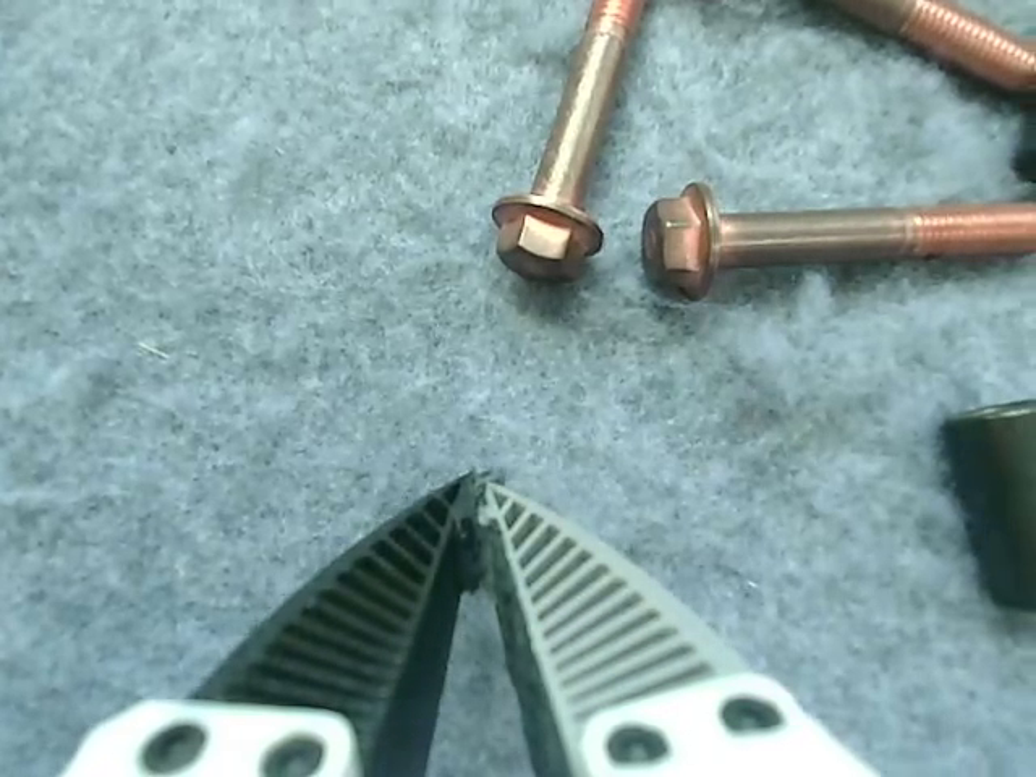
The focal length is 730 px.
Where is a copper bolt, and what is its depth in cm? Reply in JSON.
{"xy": [547, 238], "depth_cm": 12.6}
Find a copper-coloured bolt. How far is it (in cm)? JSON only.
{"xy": [947, 31], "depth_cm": 13.7}
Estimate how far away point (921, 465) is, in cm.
13.6
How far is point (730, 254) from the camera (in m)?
0.129
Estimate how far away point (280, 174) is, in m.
0.142
